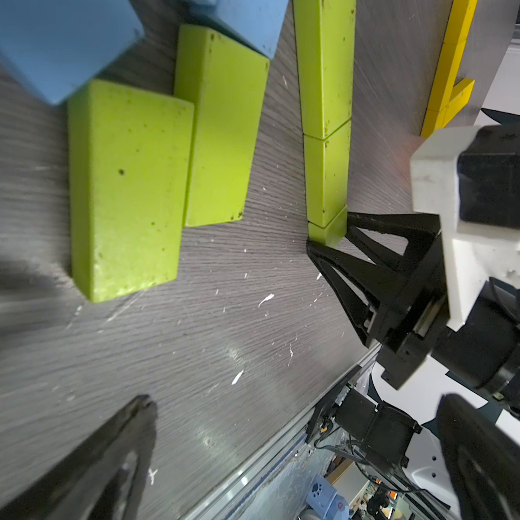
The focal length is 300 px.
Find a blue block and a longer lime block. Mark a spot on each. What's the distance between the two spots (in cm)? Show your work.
Blue block: pixel (56, 37), depth ~ 6.3 cm
Longer lime block: pixel (130, 126), depth ~ 8.1 cm
Offset in the image plane ~ 1.2 cm
Depth offset = 8.1 - 6.3 = 1.8 cm
Distance = sqrt(offset in the image plane**2 + depth offset**2) = sqrt(1.2**2 + 1.8**2) = 2.2 cm
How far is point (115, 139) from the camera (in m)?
0.080
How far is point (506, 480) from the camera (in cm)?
6.8
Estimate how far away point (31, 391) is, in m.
0.099
